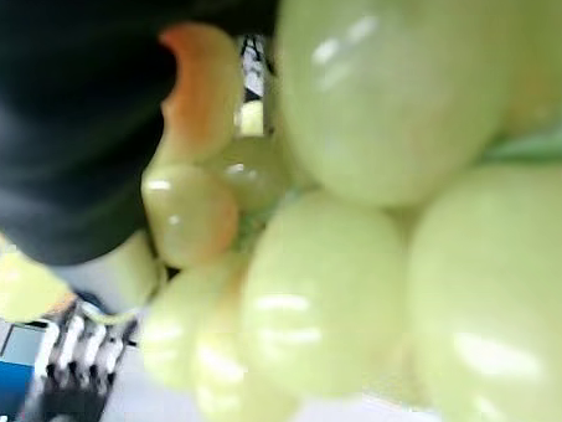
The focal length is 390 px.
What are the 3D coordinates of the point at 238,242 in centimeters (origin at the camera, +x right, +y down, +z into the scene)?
(-1.0, 0.8, 9.4)

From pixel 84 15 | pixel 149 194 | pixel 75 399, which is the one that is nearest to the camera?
pixel 84 15

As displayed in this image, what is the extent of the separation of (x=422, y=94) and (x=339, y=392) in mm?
44

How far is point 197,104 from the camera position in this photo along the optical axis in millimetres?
90

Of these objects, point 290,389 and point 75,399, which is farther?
point 75,399

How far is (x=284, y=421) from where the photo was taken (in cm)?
7.9

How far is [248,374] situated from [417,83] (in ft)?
0.178

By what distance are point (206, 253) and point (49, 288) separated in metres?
0.064

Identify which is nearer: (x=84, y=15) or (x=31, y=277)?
(x=84, y=15)

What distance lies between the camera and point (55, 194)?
0.190 feet

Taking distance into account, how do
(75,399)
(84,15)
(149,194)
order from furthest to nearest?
(75,399), (149,194), (84,15)

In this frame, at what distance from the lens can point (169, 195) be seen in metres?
0.087

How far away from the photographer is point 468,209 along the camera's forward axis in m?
0.054

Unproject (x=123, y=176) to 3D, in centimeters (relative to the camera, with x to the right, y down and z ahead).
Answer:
(-2.6, -0.6, 6.3)

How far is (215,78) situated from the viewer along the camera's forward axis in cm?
9.0

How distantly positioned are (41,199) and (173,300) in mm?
37

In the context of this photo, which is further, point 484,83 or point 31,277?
point 31,277

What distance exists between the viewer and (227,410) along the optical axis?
2.85 inches

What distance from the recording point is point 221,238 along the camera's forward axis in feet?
0.296

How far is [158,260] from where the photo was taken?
0.090 metres

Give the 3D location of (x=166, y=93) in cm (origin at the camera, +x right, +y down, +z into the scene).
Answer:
(-1.8, -1.8, 6.1)

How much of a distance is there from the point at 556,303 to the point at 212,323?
0.054 m
